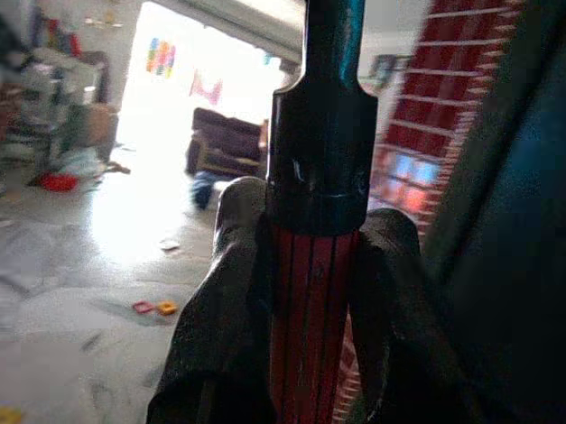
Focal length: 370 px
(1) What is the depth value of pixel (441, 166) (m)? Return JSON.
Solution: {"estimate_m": 0.644}
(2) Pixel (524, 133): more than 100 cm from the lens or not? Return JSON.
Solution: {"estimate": false}
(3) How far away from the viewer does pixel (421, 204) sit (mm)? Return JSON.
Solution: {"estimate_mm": 668}
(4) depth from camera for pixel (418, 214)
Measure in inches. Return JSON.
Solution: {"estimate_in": 26.3}
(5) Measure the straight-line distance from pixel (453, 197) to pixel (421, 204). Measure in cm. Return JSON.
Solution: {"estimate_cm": 5.8}
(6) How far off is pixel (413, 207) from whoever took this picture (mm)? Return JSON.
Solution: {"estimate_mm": 677}
